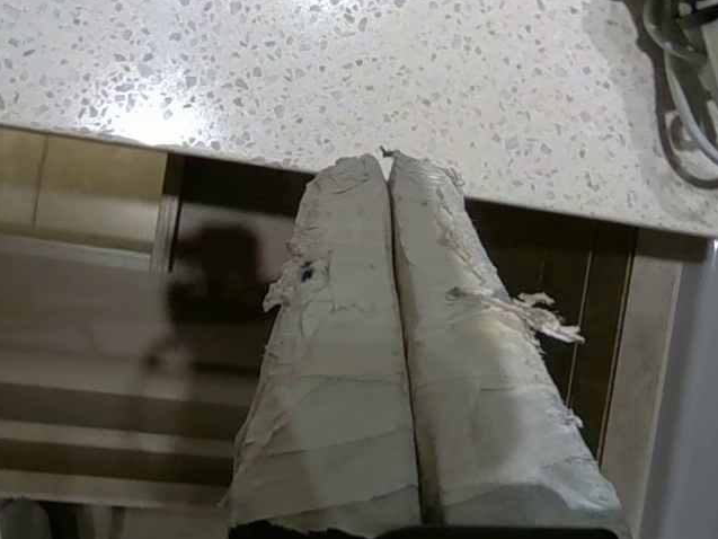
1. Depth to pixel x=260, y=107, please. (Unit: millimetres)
255 mm
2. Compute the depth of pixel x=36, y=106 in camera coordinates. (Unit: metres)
0.235 m
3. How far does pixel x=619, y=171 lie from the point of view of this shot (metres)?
0.294 m
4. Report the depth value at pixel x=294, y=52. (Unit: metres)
0.257 m
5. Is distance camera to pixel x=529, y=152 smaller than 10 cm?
no
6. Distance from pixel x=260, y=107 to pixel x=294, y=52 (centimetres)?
2.4 cm
